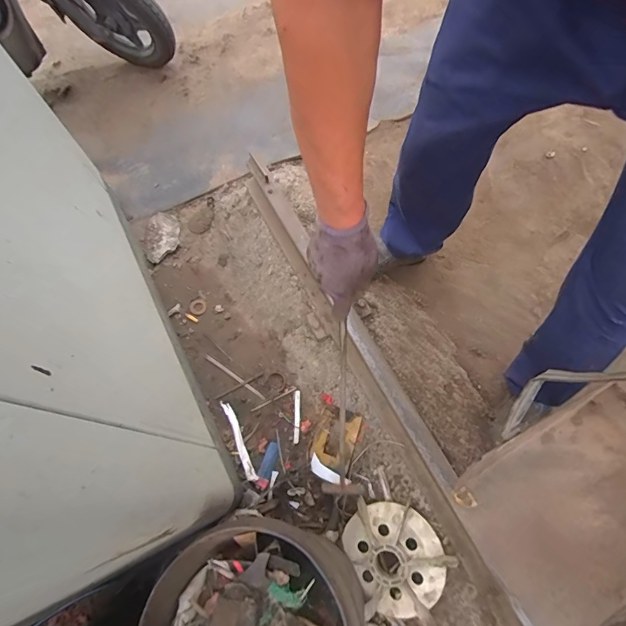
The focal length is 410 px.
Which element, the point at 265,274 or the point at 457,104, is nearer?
the point at 457,104

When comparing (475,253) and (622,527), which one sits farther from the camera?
(475,253)

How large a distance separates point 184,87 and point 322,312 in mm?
976

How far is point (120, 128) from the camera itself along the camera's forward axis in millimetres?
1297

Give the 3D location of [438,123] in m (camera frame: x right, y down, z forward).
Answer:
(0.186, -0.281, 0.606)

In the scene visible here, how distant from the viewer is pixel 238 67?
1.384 metres

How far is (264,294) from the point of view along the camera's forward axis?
42.52 inches

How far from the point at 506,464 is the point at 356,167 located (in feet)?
1.741

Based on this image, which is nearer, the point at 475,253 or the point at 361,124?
the point at 361,124

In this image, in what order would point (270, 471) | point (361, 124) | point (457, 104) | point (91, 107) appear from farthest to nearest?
point (91, 107) → point (270, 471) → point (457, 104) → point (361, 124)

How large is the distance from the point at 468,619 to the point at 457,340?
582 mm

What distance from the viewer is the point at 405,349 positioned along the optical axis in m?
0.963

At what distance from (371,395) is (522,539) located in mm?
383

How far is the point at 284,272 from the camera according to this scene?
3.394 feet

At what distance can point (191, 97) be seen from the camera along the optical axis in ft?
4.452

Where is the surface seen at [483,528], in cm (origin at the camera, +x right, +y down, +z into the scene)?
(25.8, 32.6, 61.8)

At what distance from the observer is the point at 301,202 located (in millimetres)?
1126

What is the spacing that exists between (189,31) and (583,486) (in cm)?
173.0

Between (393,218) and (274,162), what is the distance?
18.58 inches

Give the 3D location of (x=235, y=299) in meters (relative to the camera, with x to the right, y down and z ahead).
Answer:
(-0.209, -0.037, 1.105)

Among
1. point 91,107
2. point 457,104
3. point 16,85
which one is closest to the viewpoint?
point 457,104

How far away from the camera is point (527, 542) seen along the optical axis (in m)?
0.609

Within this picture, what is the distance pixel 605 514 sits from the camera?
619mm
